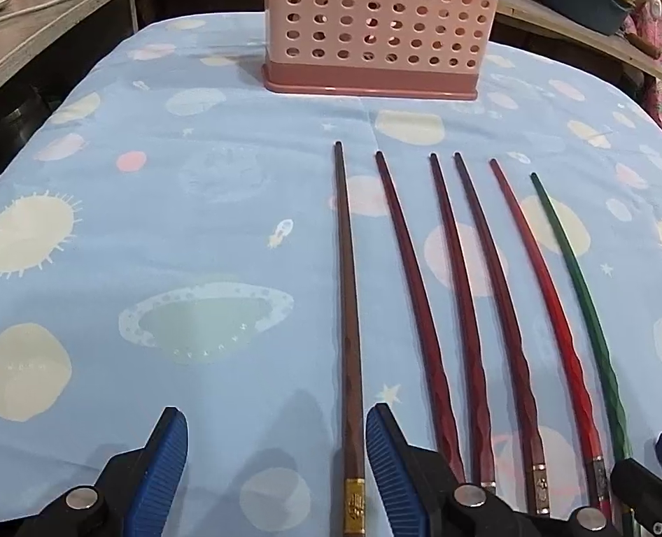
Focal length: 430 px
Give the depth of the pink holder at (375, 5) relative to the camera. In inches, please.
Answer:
Approx. 11 in
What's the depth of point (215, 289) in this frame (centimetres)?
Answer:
Approx. 19 cm
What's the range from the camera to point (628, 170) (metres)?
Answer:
Approx. 0.31 m
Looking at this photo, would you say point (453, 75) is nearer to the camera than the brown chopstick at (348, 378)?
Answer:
No
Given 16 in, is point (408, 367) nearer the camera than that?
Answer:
Yes
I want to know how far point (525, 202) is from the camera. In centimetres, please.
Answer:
Approx. 25 cm
